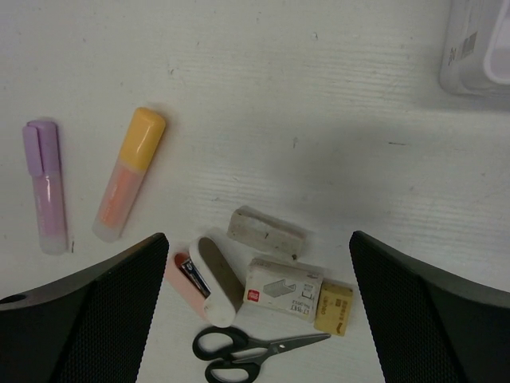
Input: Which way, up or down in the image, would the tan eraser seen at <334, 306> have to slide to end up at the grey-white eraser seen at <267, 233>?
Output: up
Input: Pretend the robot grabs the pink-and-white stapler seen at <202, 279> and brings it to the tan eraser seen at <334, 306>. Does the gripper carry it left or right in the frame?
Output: right
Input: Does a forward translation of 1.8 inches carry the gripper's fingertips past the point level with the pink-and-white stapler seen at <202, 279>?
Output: yep
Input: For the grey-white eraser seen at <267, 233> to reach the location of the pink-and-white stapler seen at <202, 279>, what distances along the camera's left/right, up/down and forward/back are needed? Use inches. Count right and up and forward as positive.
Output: (-1.9, -1.4, +0.5)
